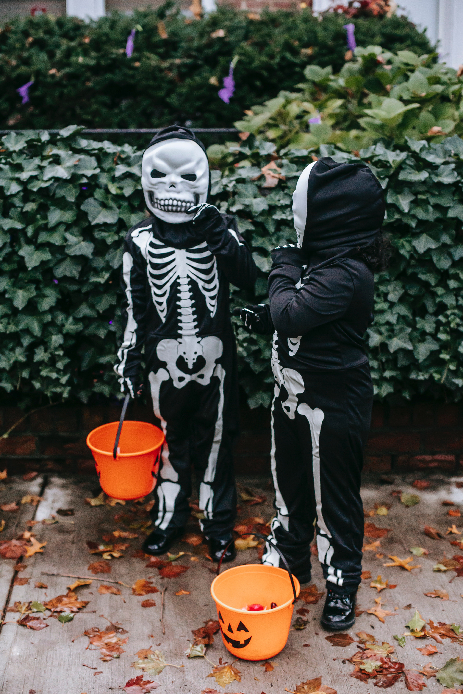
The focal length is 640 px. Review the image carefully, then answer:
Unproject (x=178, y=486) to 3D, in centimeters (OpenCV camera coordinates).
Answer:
(-27, 71, 323)

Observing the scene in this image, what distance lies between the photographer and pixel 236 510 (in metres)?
3.24

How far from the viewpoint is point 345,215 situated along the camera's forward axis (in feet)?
7.77

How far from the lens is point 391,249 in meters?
3.04

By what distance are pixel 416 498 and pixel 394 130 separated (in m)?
2.13

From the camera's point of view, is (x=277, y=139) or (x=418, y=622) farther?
(x=277, y=139)

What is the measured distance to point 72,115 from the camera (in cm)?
511

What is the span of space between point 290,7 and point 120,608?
206 inches

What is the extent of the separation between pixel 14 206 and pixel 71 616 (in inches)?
84.1

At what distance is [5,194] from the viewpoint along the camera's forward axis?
3451 millimetres

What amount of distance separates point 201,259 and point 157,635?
5.41 feet

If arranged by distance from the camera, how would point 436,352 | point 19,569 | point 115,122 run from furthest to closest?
point 115,122 → point 436,352 → point 19,569

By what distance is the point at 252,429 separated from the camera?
3.90m

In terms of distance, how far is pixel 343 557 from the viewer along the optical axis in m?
2.67

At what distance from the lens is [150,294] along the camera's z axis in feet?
9.80

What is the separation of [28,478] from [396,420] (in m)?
2.29

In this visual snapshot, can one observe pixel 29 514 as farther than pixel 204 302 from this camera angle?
Yes

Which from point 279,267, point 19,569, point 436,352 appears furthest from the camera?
point 436,352

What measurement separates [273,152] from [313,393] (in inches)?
66.3

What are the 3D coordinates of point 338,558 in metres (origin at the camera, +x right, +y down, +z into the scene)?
(0.45, 0.89, 2.68)

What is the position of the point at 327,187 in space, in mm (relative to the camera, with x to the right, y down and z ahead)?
(357, -592, 2359)

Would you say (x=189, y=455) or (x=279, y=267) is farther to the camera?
(x=189, y=455)

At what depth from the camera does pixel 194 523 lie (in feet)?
11.6
